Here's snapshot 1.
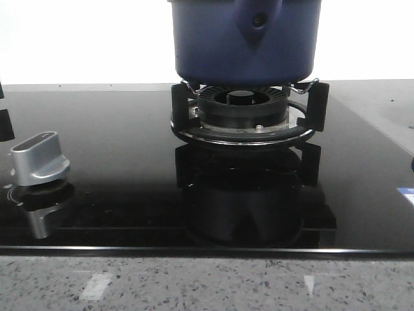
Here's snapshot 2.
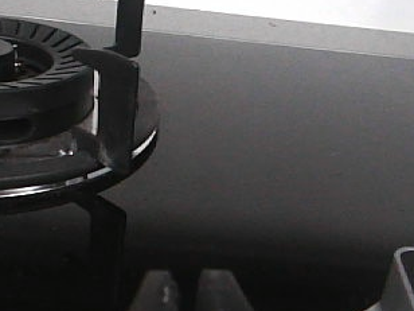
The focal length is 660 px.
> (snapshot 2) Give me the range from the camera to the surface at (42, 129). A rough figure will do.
29 centimetres
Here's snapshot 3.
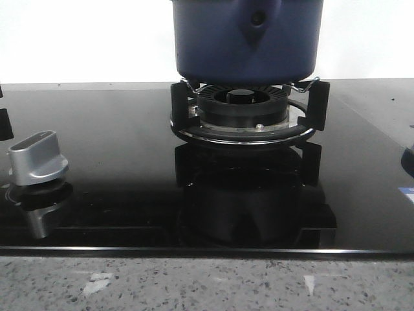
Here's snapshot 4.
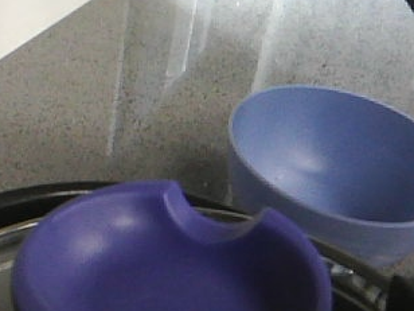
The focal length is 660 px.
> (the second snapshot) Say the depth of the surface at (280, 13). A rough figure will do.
58 centimetres
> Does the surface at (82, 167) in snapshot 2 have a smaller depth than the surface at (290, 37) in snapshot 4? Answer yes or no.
Yes
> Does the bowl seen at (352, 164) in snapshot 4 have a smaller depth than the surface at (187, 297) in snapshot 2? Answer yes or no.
No
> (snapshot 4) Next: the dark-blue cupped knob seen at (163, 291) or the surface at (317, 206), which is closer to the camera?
The dark-blue cupped knob seen at (163, 291)
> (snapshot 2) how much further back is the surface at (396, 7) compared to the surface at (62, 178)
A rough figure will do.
32 centimetres
